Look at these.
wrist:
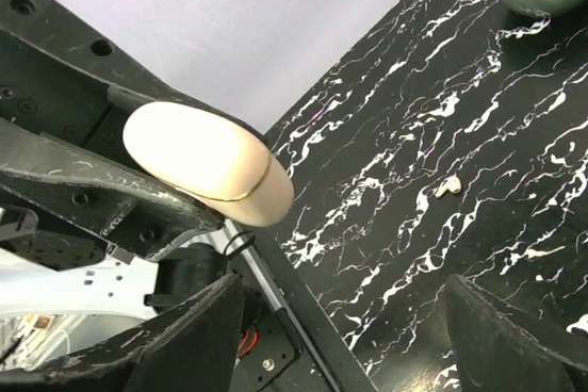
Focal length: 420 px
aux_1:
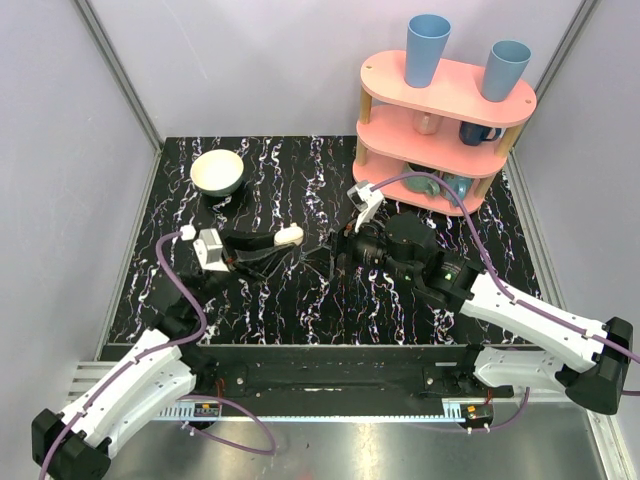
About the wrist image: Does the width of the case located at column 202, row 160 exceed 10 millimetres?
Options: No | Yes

Yes

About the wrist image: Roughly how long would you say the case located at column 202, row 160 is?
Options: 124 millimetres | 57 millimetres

57 millimetres

